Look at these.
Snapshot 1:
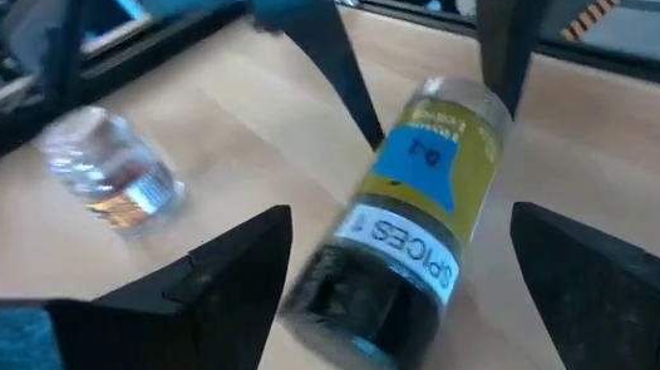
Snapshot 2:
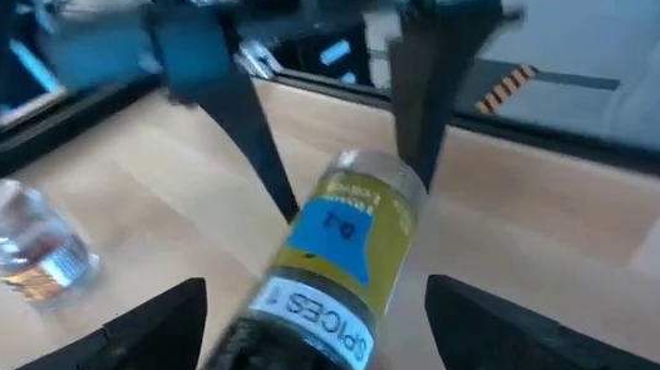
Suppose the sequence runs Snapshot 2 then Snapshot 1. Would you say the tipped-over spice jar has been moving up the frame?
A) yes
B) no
A) yes

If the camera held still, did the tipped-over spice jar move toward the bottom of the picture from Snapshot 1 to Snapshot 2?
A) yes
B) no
A) yes

